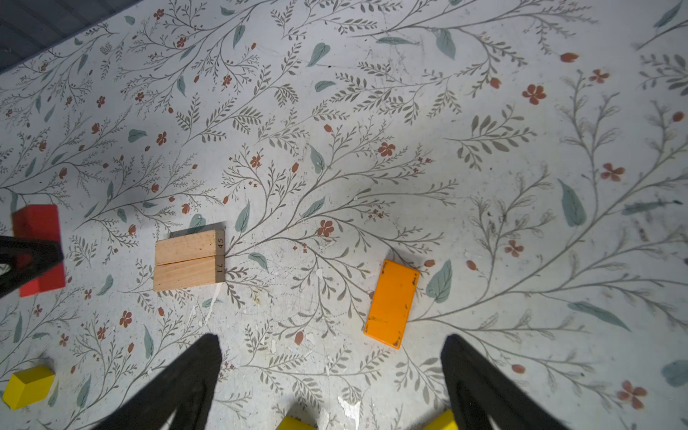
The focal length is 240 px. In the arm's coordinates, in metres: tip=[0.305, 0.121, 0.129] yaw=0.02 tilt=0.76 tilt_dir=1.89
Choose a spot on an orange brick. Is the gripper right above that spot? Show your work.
Orange brick: at (393, 303)
Going straight down, the gripper lands at: (366, 309)
Offset right in the picture ≈ 0.023 m
Offset up in the picture ≈ 0.007 m
Picture right, in the arm's axes = (cos(yaw), sin(yaw)) = (cos(0.02), sin(0.02)) = (1.000, 0.020)
Picture up, in the arm's axes = (-sin(yaw), cos(yaw)) = (-0.020, 1.000)
Move = offset right × picture right + offset up × picture up = 0.023 × (1.000, 0.020) + 0.007 × (-0.020, 1.000) = (0.023, 0.007) m
Goal = tip + move = (0.305, 0.121) + (0.023, 0.007) = (0.328, 0.128) m
Length of the move = √(0.023² + 0.007²) = 0.024 m
Lined up (within 0.02 m)? 0.024 ≥ 0.02, so no
